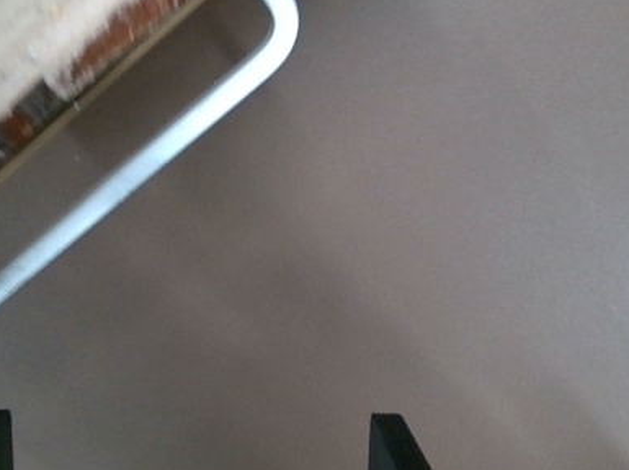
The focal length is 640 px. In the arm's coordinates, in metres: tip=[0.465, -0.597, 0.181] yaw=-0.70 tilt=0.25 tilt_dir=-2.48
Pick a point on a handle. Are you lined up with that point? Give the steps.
Handle: at (147, 167)
Where the gripper would land: (230, 196)
Error right in the image ~ -0.019 m
Error up in the image ~ 0.055 m
Image right, in the arm's axes = (cos(yaw), sin(yaw)) = (cos(-0.70), sin(-0.70)) = (0.765, -0.644)
Image up, in the arm's axes = (-sin(yaw), cos(yaw)) = (0.644, 0.765)
Move = error right * image right + error up * image up = -0.019 * (0.765, -0.644) + 0.055 * (0.644, 0.765) = (0.021, 0.054) m
Target = tip + move = (0.465, -0.597) + (0.021, 0.054) = (0.486, -0.543) m
Length of the move = sqrt(0.021**2 + 0.054**2) = 0.058 m
Lined up (within 0.02 m)? 0.058 >= 0.02, so no
